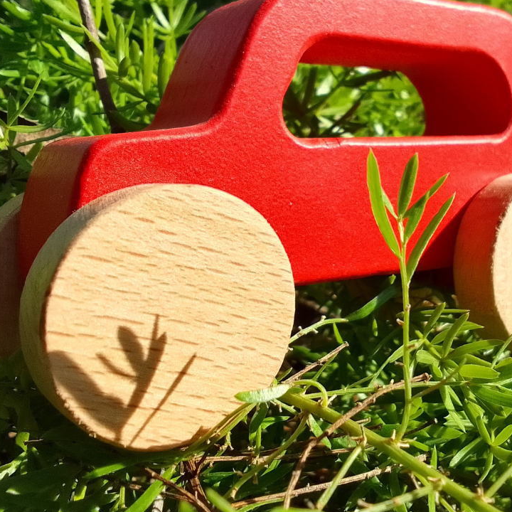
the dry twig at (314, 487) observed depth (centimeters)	19
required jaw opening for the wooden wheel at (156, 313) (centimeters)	5
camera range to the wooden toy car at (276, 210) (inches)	9
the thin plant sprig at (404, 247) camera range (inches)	7
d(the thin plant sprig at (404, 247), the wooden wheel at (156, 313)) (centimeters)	5
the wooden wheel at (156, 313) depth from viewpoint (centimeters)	19
